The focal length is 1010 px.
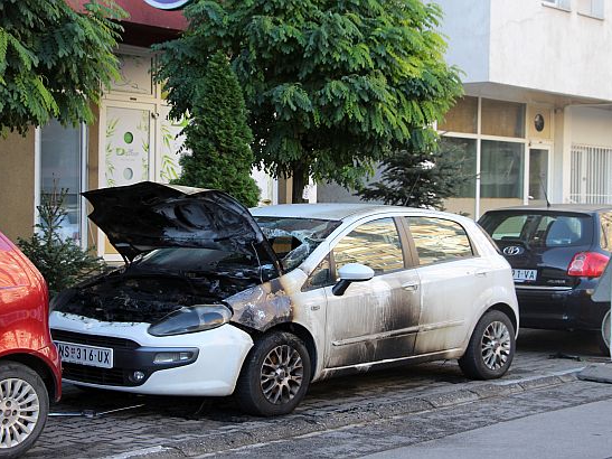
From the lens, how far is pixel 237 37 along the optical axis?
10.8 metres

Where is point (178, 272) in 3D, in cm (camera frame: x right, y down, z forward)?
(-102, 34, 811)

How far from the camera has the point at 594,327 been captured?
10616mm

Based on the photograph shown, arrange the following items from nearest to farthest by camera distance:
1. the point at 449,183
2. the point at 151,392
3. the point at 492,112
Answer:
the point at 151,392, the point at 449,183, the point at 492,112

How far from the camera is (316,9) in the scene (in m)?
10.5

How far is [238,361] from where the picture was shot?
716 cm

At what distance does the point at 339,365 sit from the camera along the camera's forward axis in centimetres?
791

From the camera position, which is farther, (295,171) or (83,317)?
(295,171)

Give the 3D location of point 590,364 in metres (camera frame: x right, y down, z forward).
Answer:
(2.93, 1.39, 10.34)

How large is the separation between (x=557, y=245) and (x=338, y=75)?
9.84 feet

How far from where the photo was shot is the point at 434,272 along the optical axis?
870cm

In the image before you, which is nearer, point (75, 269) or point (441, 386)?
point (441, 386)

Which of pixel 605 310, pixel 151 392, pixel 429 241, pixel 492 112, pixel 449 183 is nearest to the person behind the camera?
pixel 151 392

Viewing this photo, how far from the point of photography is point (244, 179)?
33.1ft

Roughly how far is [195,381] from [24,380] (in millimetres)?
1340

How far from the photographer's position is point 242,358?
23.6 feet

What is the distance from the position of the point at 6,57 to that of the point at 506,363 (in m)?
5.17

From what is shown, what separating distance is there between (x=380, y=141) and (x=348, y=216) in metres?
2.91

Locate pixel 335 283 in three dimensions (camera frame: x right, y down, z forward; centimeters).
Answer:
(23, 42, 789)

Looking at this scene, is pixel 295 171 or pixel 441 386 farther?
pixel 295 171

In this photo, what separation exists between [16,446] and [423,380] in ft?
14.5

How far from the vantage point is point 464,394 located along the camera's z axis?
861 cm

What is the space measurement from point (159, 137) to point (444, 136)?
528 centimetres
